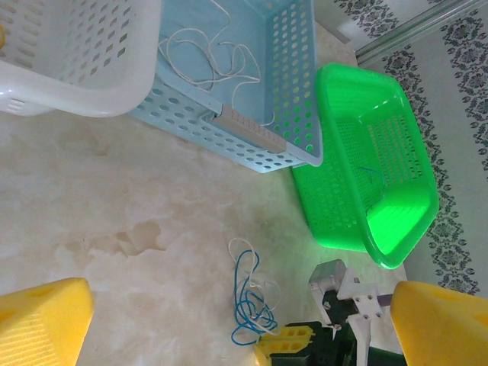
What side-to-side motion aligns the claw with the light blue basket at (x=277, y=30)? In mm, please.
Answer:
53 millimetres right
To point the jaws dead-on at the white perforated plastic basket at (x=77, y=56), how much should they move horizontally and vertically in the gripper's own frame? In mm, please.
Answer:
114 millimetres left, 62 millimetres up
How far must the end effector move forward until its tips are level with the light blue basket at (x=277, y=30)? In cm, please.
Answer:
43.0 centimetres
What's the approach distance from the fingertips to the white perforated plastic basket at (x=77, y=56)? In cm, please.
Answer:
15.5 centimetres
